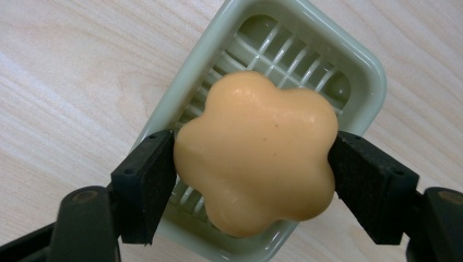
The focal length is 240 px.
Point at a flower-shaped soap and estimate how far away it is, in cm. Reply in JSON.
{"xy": [251, 150], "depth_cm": 7.3}
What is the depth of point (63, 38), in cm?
12.3
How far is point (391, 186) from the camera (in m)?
0.065
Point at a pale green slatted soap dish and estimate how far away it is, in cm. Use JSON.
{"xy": [275, 38], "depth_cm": 11.8}
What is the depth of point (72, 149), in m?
0.132
